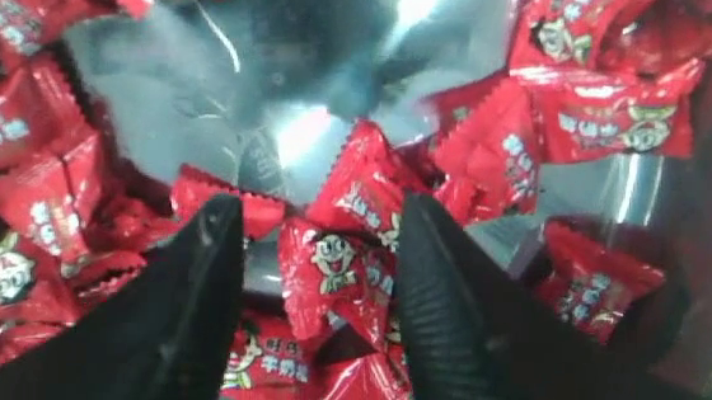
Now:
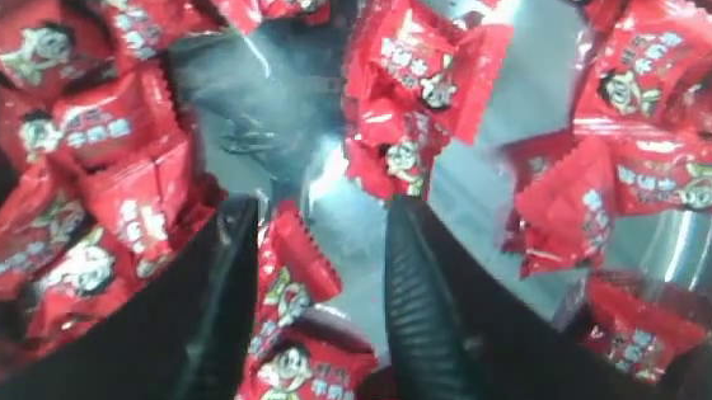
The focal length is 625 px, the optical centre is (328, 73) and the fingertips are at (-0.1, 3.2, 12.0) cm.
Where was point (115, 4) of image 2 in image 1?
out of view
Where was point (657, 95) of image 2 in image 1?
[590, 41]
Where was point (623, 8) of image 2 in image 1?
out of view
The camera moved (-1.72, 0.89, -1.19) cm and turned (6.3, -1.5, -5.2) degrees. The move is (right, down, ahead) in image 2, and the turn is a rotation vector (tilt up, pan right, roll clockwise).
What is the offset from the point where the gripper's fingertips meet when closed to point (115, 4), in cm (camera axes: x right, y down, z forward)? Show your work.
Same point in image 1: out of view, so can't triangulate
Depth by eye ≈ 14.6 cm
Right of the camera = (x − centre x) × depth ÷ focal length = (115 − 328) × 14.6 ÷ 625 = -5.0 cm
Down from the camera = (y − centre y) × depth ÷ focal length = (4 − 73) × 14.6 ÷ 625 = -1.6 cm
Offset = (right, down, depth) − fingertips = (-5.0, -1.6, 14.6) − (-0.1, 3.2, 12.0) = (-4.9, -4.8, 2.6) cm
Between the fingers? no
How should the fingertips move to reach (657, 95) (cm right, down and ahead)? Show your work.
Same point in image 1: (590, 41)
Lens distortion: small
With the camera's turn undone = (590, 41) rotated by (-6.3, 1.5, 5.2) degrees = (609, 135)
Disparity in x = 609 − 657 = -48 px
Pixels from centre = 609 − 328 = 281 px
Depth = (focal length × move right − pixels from centre × move ahead) ÷ disparity = (625 × (-1.72) − 281 × (-1.19)) ÷ (-48) = (-1075 − (-334.39)) ÷ (-48) = -740.61 ÷ (-48) = 15.4 cm
Right of the camera = (x − centre x) × depth ÷ focal length = (657 − 328) × 15.4 ÷ 625 = 8.1 cm
Down from the camera = (y − centre y) × depth ÷ focal length = (95 − 73) × 15.4 ÷ 625 = 0.5 cm
Offset = (right, down, depth) − fingertips = (8.1, 0.5, 15.4) − (-0.1, 3.2, 12.0) = (8.2, -2.7, 3.4) cm
Between the fingers? no
